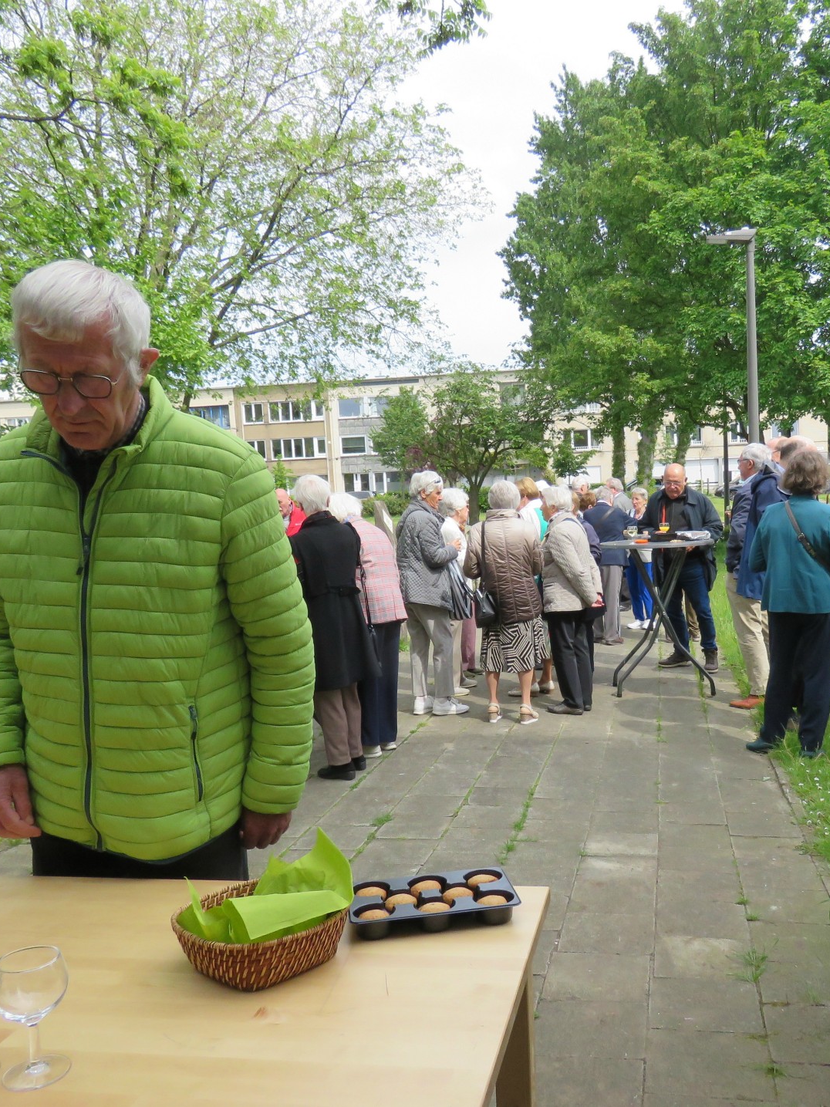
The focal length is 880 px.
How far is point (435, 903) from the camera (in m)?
1.750
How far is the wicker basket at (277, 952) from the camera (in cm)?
152.9
